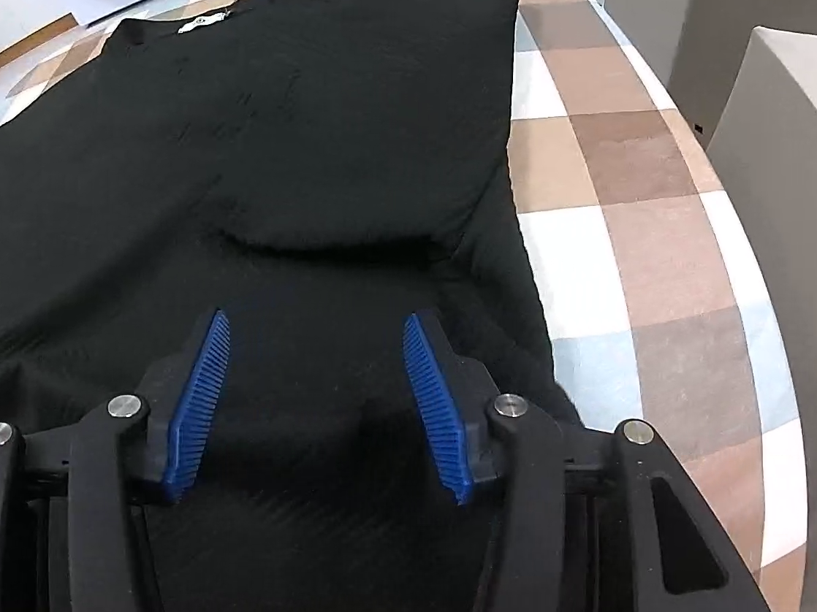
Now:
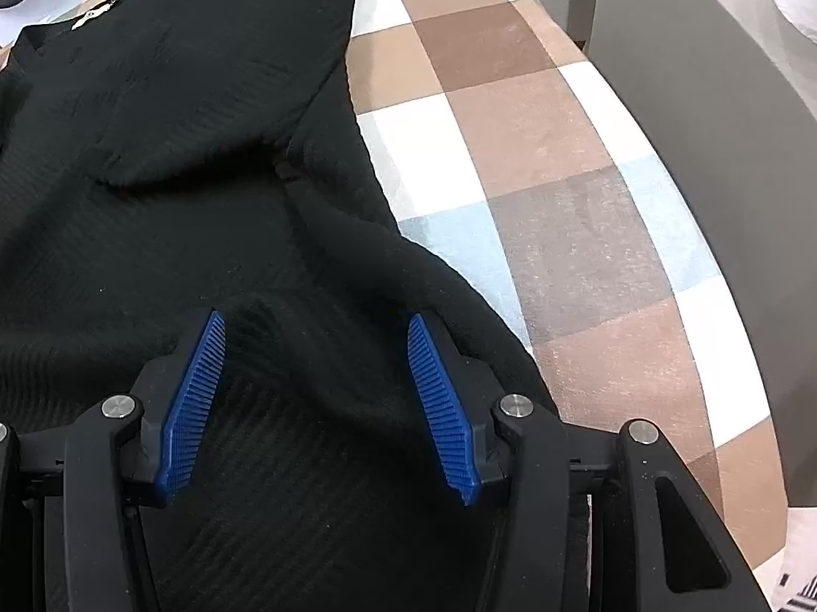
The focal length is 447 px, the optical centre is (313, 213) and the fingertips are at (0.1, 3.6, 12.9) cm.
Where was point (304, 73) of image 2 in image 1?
[467, 161]
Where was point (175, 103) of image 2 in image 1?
[313, 156]
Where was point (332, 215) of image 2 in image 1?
[491, 328]
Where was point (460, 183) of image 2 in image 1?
[608, 308]
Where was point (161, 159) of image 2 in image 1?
[300, 226]
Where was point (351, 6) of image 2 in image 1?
[510, 89]
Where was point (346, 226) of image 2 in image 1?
[503, 343]
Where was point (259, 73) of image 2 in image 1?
[413, 147]
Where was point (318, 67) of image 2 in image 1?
[483, 158]
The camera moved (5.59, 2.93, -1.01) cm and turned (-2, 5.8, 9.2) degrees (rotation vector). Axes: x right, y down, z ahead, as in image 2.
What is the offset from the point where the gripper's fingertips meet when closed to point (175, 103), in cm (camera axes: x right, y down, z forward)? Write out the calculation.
Match in image 1: (313, 156)
Lens distortion: too large to triangulate
Depth ≈ 25.6 cm
Right of the camera ≈ -8.3 cm
Down from the camera ≈ -6.7 cm
Offset = (right, down, depth) - fingertips = (-8.3, -6.7, 25.6) - (0.1, 3.6, 12.9) = (-8.4, -10.3, 12.7) cm
Would closing now pinch that exact spot? no
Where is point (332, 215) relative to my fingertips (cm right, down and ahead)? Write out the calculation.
Match in image 1: (491, 328)
Lens distortion: too large to triangulate
Depth ≈ 17.7 cm
Right of the camera = (x - centre x) · depth / focal length = (332 - 313) · 17.7 / 447 = 0.8 cm
Down from the camera = (y - centre y) · depth / focal length = (215 - 213) · 17.7 / 447 = 0.1 cm
Offset = (right, down, depth) - fingertips = (0.8, 0.1, 17.7) - (0.1, 3.6, 12.9) = (0.7, -3.5, 4.8) cm
Would closing now pinch that exact spot? no
